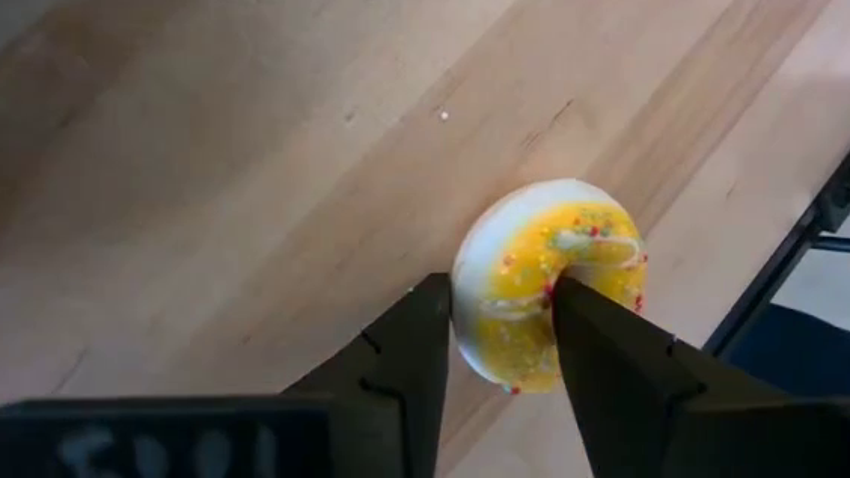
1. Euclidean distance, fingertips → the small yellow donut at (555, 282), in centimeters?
The gap is 1.4 centimeters.
